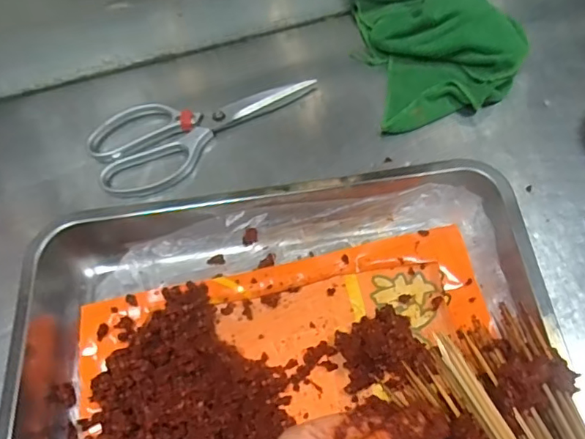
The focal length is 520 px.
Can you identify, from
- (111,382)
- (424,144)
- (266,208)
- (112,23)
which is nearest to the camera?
(111,382)

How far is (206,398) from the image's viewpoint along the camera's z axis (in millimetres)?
379

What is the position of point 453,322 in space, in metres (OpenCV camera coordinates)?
(0.128, 0.081, 0.393)

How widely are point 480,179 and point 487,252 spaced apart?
0.063 m

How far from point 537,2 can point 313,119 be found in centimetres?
30.4

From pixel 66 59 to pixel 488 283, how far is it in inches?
18.85

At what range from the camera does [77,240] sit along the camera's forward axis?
1.532ft

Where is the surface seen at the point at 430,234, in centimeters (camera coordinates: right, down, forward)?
(11.9, 1.3, 43.3)

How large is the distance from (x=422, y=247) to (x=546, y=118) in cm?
20.3

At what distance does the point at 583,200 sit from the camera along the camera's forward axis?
1.459 feet

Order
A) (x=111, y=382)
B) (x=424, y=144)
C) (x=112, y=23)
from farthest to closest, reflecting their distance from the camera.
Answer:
(x=112, y=23)
(x=424, y=144)
(x=111, y=382)

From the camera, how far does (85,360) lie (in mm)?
426

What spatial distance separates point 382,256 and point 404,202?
0.051 meters

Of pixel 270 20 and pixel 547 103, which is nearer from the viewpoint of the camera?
pixel 547 103

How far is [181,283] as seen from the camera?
437mm

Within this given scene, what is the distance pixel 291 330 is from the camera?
1.382 ft

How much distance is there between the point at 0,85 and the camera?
58.9 cm

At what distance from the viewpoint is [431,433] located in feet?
0.851

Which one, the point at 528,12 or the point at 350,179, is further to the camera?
the point at 528,12

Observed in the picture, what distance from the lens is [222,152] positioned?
51.9cm

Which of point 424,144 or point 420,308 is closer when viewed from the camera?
point 420,308

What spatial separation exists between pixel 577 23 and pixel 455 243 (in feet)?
1.077

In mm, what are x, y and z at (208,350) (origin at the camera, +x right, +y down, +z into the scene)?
(-63, 101, 407)
